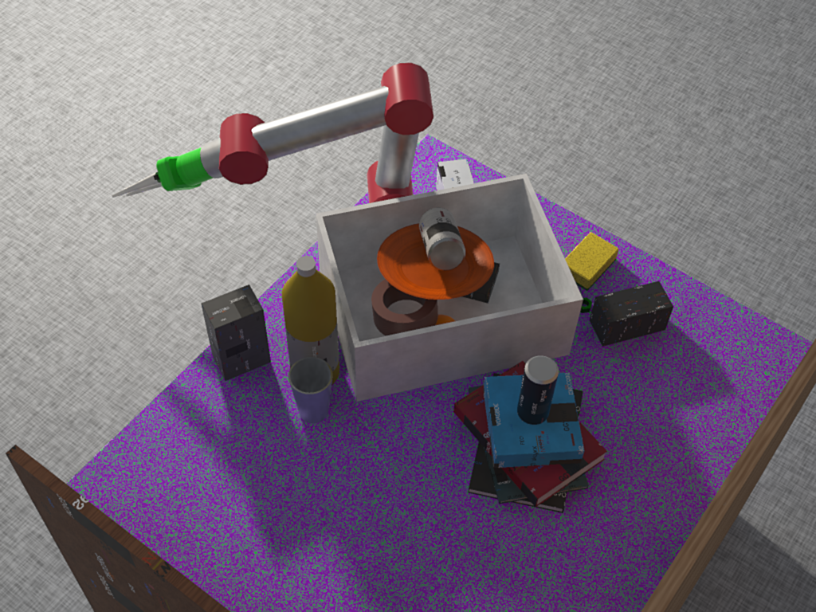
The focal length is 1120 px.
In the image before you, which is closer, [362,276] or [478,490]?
[478,490]

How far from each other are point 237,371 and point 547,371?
0.577m

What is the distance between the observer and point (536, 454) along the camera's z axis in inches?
71.43

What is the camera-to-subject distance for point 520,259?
216.9 cm

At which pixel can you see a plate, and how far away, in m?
[422, 276], 1.987 m

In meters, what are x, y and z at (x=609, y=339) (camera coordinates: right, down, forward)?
(0.367, 0.060, 2.039)

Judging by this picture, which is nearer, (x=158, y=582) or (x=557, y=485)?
(x=158, y=582)

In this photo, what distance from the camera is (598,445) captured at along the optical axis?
187.1 cm

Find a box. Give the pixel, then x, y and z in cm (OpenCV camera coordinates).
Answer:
(237, 331), at (-29.1, 4.4, 190.0)

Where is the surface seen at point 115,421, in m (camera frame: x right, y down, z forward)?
(-0.715, 0.284, 2.735)

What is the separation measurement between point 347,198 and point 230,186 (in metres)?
0.338

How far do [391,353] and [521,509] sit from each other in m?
0.338

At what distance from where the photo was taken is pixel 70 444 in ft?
8.846

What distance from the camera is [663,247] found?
3.096 m

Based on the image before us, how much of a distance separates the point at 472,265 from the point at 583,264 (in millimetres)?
248

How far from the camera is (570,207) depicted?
3176 mm

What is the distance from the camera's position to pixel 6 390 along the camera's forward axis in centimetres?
278.1

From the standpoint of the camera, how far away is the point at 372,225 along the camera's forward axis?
206.0cm

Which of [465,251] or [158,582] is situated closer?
[158,582]
